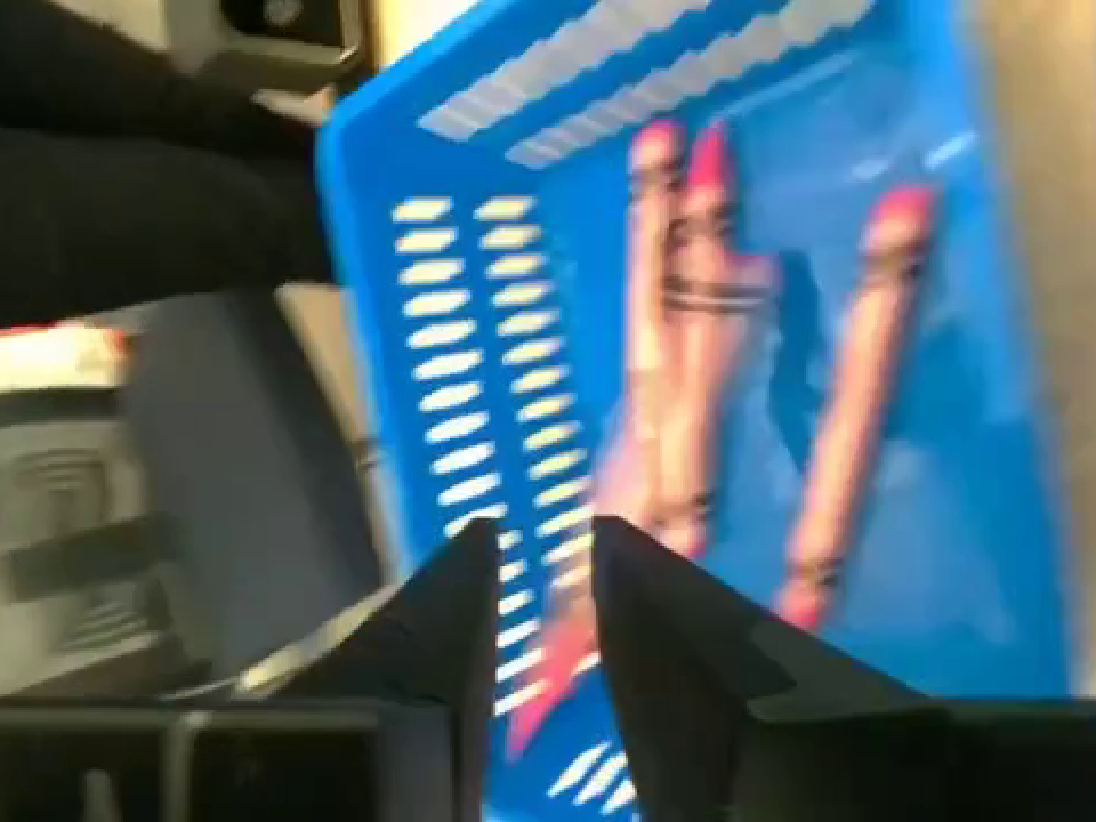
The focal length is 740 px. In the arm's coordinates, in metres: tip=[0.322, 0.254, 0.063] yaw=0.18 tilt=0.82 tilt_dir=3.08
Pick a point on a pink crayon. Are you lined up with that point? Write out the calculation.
Pink crayon: at (900, 229)
Where the gripper would land if lowered vertically: (758, 465)
Offset right in the picture ~ 0.024 m
Offset up in the picture ~ 0.047 m
Picture right, in the arm's axes = (cos(yaw), sin(yaw)) = (cos(0.18), sin(0.18)) = (0.984, 0.179)
Picture up, in the arm's axes = (-sin(yaw), cos(yaw)) = (-0.179, 0.984)
Move = offset right * picture right + offset up * picture up = 0.024 * (0.984, 0.179) + 0.047 * (-0.179, 0.984) = (0.015, 0.051) m
New position = tip + move = (0.322, 0.254) + (0.015, 0.051) = (0.337, 0.305) m
Length of the move = sqrt(0.015**2 + 0.051**2) = 0.053 m
Lined up (within 0.02 m)? 0.053 >= 0.02, so no
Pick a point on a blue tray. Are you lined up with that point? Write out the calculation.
Blue tray: at (473, 156)
Where the gripper would land if lowered vertically: (758, 465)
Offset right in the picture ~ -0.055 m
Offset up in the picture ~ 0.064 m
Picture right, in the arm's axes = (cos(yaw), sin(yaw)) = (cos(0.18), sin(0.18)) = (0.984, 0.179)
Picture up, in the arm's axes = (-sin(yaw), cos(yaw)) = (-0.179, 0.984)
Move = offset right * picture right + offset up * picture up = -0.055 * (0.984, 0.179) + 0.064 * (-0.179, 0.984) = (-0.066, 0.053) m
New position = tip + move = (0.322, 0.254) + (-0.066, 0.053) = (0.256, 0.307) m
Length of the move = sqrt((-0.066)**2 + 0.053**2) = 0.085 m
Lined up (within 0.02 m)? 0.085 >= 0.02, so no
